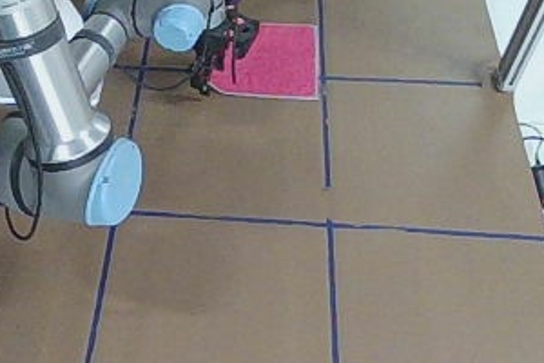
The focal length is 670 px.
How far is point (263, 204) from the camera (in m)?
1.27
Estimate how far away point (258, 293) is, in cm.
115.5
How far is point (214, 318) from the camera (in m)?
1.13
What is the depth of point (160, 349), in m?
1.09
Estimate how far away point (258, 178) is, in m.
1.30
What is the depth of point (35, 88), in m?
0.77
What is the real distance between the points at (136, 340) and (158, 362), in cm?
5.3
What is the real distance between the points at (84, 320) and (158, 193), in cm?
29.5
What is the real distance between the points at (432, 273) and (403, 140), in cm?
31.5
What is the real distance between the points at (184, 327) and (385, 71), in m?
0.77
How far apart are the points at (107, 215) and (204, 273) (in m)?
0.35
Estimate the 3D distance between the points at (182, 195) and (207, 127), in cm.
18.6
